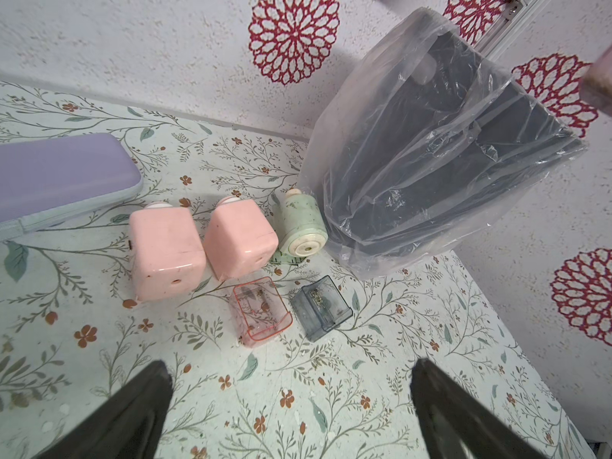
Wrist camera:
gap fingertips the purple pencil case at (18,187): 11 inches
